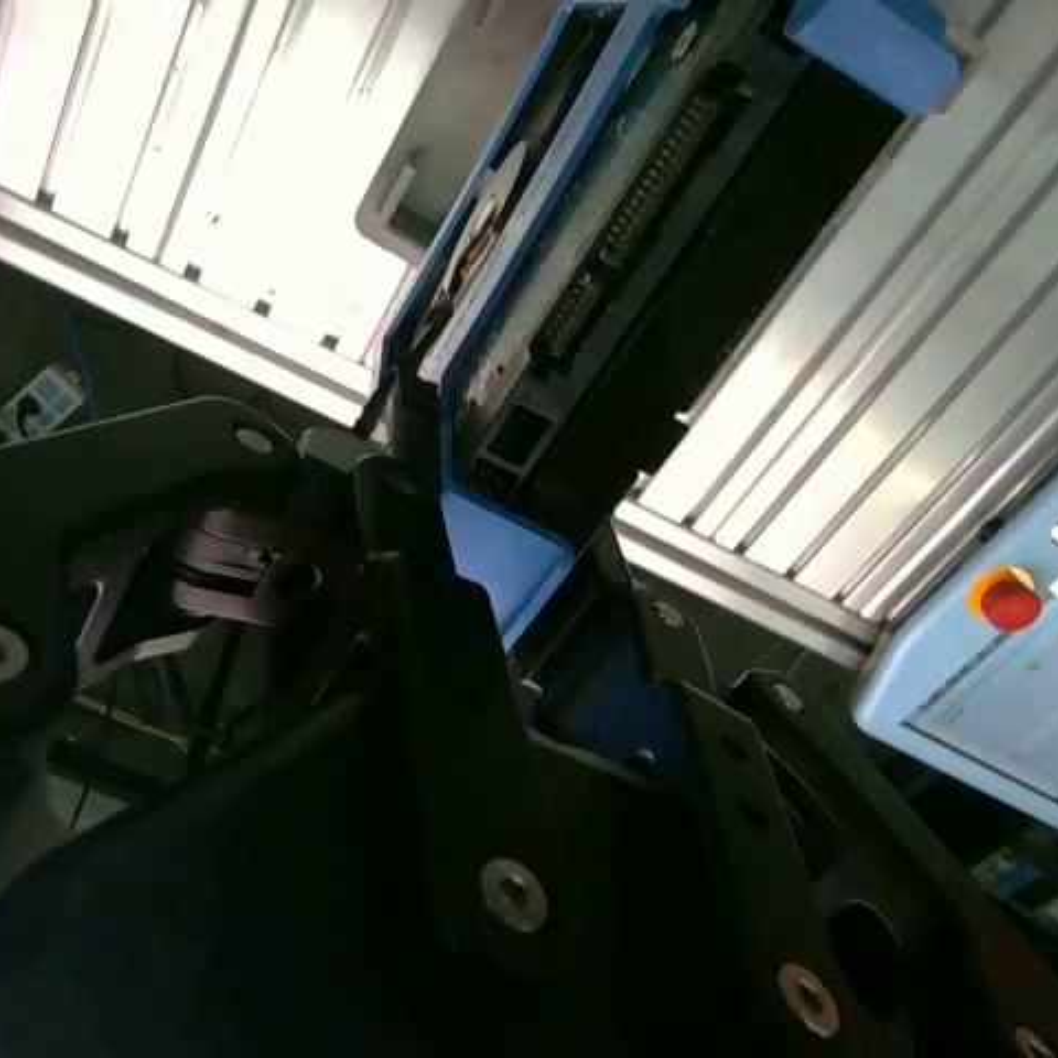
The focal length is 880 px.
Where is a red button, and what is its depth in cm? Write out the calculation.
Position in the image: (1010, 605)
Edges: (991, 586), (1030, 625)
Apparent size = √((1030 - 991)² + (625 - 586)²) = 55 px
Physical size ≈ 3.0 cm
Depth = focal length · physical size / apparent size = 880 · 3.0 / 55 = 48.0 cm
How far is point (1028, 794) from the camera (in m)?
0.599
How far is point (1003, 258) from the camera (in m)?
0.448
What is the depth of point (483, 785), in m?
0.072
